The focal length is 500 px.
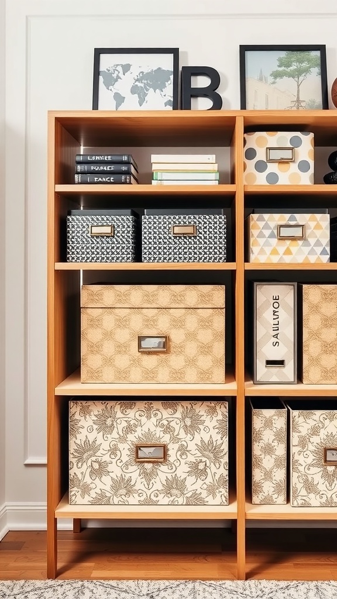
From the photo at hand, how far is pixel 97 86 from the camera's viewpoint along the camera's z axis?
2033 mm

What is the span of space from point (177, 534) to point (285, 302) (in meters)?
1.07

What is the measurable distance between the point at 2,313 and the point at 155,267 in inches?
30.6

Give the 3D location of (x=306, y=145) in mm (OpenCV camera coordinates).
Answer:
(476, -531, 1719)

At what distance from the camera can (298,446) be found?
5.63 feet

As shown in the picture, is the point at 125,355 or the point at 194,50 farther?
the point at 194,50

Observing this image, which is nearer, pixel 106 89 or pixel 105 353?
pixel 105 353

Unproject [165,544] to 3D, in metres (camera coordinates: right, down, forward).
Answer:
(-0.01, 0.96, 1.96)

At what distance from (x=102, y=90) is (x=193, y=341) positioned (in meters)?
1.12

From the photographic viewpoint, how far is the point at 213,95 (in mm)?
2033

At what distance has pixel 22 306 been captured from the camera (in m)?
2.10

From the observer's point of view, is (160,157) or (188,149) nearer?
(160,157)

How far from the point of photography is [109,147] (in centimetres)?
211

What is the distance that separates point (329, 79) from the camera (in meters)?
2.06

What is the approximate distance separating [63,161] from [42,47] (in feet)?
2.10

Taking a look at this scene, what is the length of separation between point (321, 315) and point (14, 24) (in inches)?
67.9

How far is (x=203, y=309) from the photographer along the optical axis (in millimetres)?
1710

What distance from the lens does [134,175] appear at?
1.82 meters

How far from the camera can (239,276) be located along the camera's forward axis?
1678mm

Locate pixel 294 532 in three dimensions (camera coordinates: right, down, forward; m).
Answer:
(0.52, 0.97, 2.06)

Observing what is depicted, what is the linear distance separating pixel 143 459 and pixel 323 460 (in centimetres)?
62
